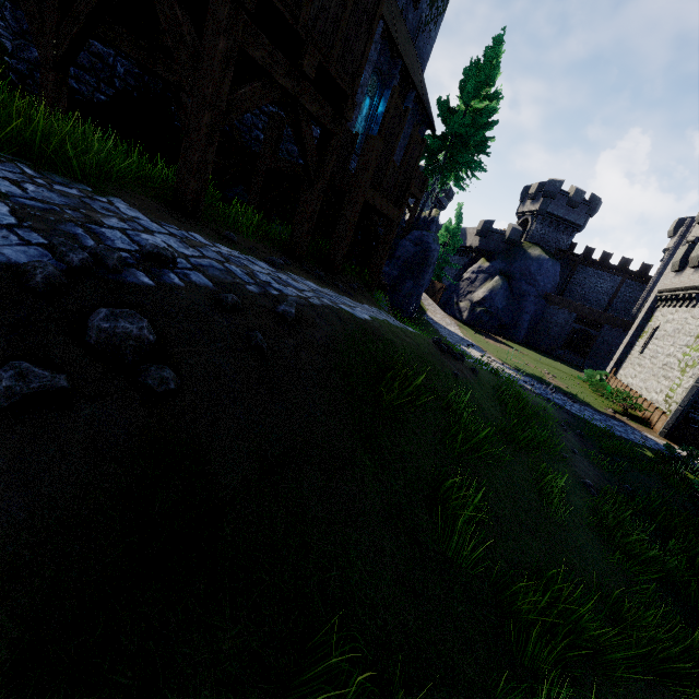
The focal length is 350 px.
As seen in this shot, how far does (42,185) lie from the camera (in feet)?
9.75

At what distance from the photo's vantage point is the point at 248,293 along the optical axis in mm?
3227

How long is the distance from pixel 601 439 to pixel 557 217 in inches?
1374

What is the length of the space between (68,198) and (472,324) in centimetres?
3762

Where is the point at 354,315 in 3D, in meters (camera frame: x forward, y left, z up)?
(4.54, -0.06, 0.45)

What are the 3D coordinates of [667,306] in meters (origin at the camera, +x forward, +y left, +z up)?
(25.11, -22.87, 3.10)

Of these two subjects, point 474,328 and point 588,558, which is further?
point 474,328

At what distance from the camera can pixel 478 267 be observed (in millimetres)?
40250

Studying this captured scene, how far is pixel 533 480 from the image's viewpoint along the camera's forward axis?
6.32 m

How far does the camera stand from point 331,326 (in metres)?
3.76

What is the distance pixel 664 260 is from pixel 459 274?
20.2 m

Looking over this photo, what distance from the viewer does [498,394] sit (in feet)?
30.2

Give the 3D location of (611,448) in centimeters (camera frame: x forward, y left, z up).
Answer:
(1304, -976, -369)

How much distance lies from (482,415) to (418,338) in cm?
188

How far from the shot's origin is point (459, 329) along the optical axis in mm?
30312

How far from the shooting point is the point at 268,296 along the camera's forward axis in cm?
341

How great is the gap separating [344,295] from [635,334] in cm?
3104

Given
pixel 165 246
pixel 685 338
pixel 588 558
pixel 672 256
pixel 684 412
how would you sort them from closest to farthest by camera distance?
pixel 165 246
pixel 588 558
pixel 684 412
pixel 685 338
pixel 672 256

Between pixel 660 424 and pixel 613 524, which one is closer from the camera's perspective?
pixel 613 524

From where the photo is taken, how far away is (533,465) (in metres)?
6.94

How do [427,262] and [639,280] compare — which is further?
[639,280]

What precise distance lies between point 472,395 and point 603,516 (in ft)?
11.6

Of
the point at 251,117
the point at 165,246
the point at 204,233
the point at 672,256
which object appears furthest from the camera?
the point at 672,256
